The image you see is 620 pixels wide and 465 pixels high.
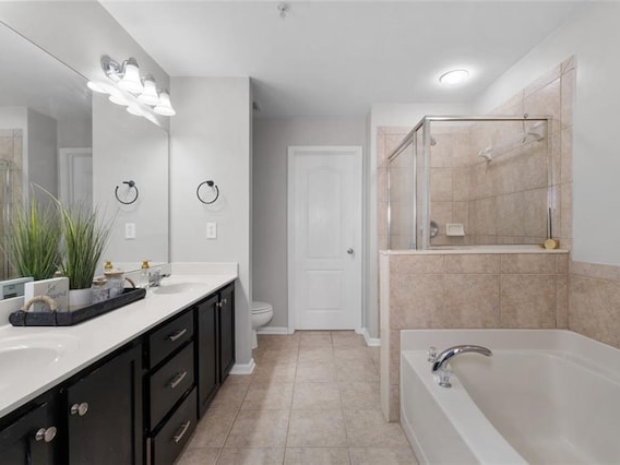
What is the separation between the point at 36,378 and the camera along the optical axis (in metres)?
0.75

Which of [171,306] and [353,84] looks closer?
[171,306]

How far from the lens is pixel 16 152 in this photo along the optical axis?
3.93 ft

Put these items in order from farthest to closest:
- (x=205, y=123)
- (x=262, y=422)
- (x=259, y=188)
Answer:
(x=259, y=188), (x=205, y=123), (x=262, y=422)

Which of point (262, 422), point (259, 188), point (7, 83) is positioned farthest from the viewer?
point (259, 188)

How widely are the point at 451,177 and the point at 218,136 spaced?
206cm

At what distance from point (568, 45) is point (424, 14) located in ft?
2.86

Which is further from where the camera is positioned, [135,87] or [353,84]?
[353,84]

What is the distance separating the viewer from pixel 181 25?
185 cm

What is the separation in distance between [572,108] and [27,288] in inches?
112

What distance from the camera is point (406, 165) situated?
242 cm

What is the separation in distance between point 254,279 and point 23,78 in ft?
8.29

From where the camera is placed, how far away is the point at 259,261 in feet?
11.2

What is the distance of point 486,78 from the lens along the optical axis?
250 centimetres

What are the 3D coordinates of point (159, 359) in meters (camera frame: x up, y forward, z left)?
(-0.55, 1.29, 0.65)

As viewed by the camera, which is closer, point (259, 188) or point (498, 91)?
point (498, 91)

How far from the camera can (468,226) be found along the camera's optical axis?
247cm

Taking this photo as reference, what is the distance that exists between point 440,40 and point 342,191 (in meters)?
1.73

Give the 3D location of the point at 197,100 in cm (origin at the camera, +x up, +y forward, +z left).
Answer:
(108, 244, 93)

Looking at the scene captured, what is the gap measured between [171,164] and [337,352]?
2262 millimetres

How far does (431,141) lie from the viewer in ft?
7.13

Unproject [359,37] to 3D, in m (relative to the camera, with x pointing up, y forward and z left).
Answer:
(1.28, 1.95, -0.33)

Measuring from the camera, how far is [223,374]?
2.09 metres
